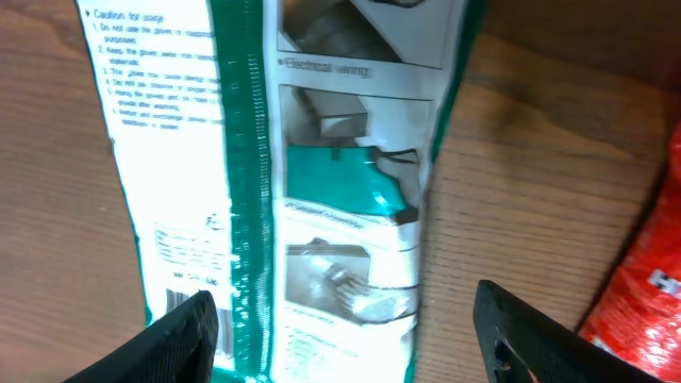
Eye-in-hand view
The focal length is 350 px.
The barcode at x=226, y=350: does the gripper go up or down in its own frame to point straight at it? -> down
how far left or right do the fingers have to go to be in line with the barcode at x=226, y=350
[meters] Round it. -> left: 0.06 m
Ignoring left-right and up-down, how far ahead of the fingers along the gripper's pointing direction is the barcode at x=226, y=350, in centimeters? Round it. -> about 6 cm
